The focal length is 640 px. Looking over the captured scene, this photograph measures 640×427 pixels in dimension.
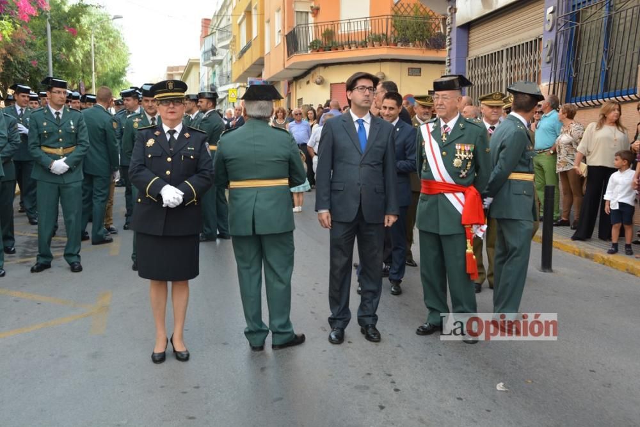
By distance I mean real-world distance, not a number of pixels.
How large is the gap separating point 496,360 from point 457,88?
2.19 metres

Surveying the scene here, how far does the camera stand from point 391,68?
2597 cm

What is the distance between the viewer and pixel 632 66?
1060cm

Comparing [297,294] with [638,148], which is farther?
[638,148]

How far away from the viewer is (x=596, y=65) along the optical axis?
37.9 ft

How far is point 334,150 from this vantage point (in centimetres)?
525

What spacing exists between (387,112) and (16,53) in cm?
1549

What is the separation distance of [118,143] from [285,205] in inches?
262

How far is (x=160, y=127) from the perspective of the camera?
4.90m

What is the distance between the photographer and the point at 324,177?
17.1 ft

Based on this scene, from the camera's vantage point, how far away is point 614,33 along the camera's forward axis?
1120cm

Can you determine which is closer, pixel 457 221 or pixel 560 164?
pixel 457 221

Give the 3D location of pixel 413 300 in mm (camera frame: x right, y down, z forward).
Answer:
(962, 893, 6586)

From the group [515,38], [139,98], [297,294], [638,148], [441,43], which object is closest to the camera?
[297,294]

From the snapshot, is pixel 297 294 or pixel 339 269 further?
pixel 297 294

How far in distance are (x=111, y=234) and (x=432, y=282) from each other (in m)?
6.69

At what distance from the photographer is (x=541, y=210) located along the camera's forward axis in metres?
11.5

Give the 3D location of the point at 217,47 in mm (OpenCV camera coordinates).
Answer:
(-8850, -14427, 55625)

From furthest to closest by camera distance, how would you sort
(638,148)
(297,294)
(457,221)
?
(638,148) → (297,294) → (457,221)

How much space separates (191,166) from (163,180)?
24cm

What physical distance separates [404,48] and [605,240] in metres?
17.0

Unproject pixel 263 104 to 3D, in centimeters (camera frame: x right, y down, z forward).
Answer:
(-44, -85, 498)

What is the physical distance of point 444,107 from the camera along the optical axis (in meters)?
5.26
